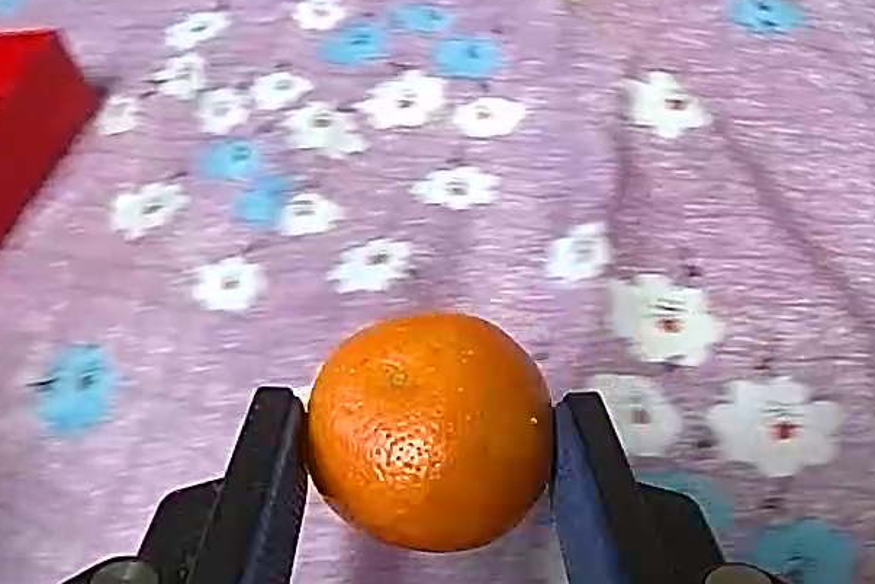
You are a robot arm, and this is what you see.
The true width of the orange is 3.1 centimeters.
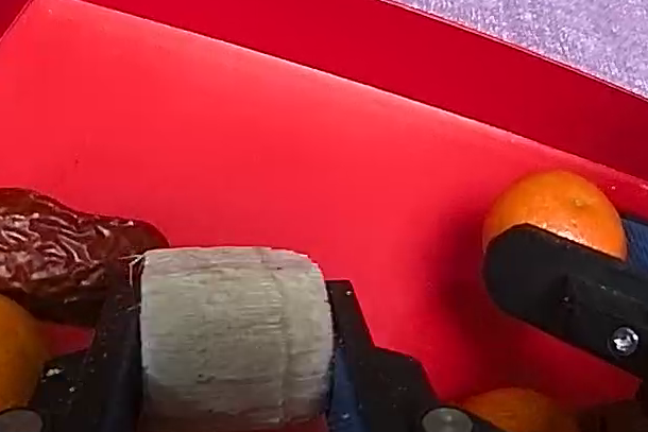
The true width of the pale grey-beige cylindrical chunk is 3.0 centimeters.
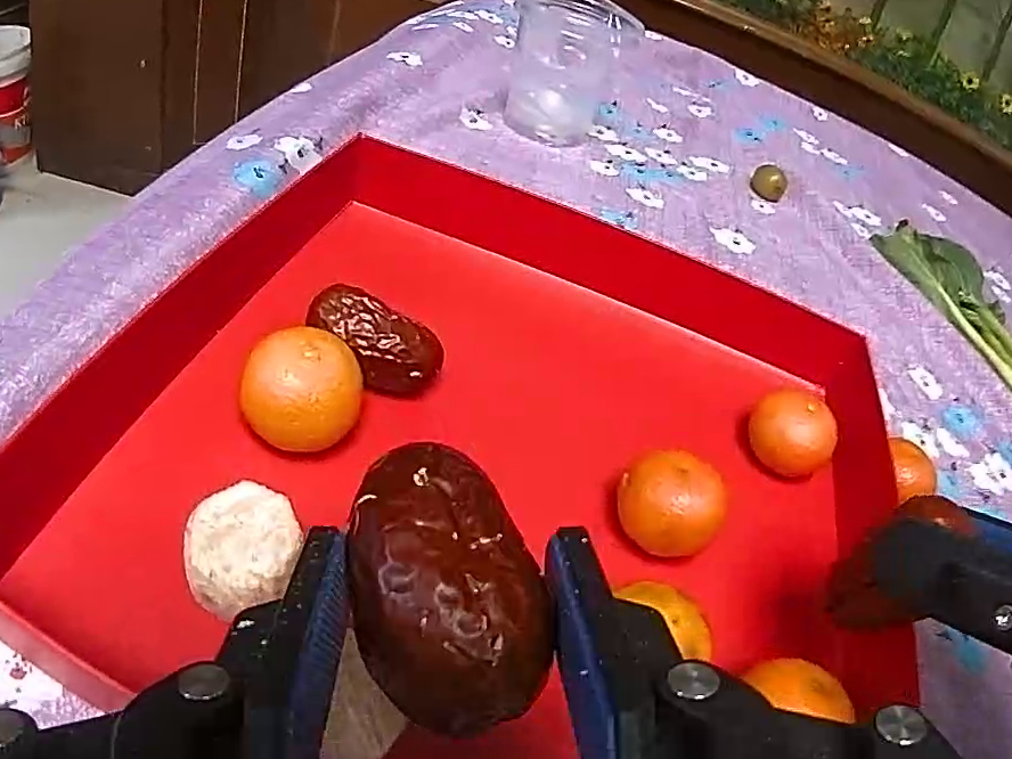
The true width of the wrinkled date is 3.1 centimeters.
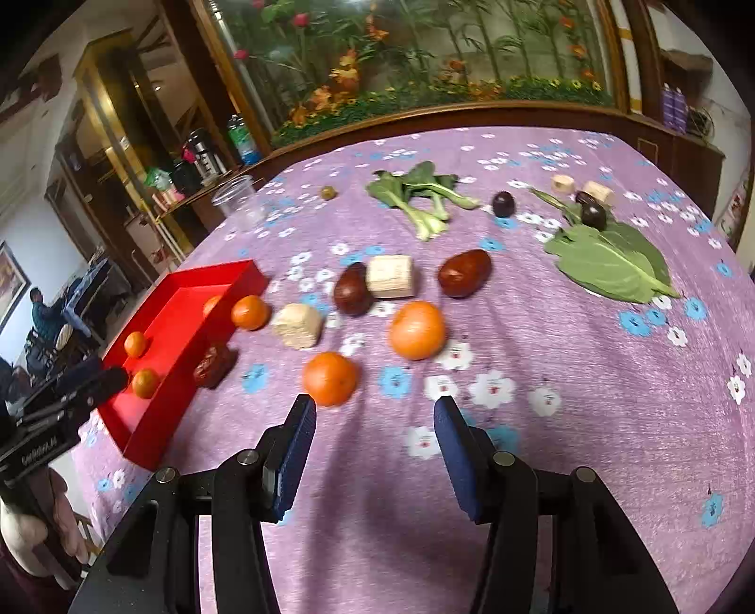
The true width of the larger orange near (416, 329) is 3.4 centimeters.
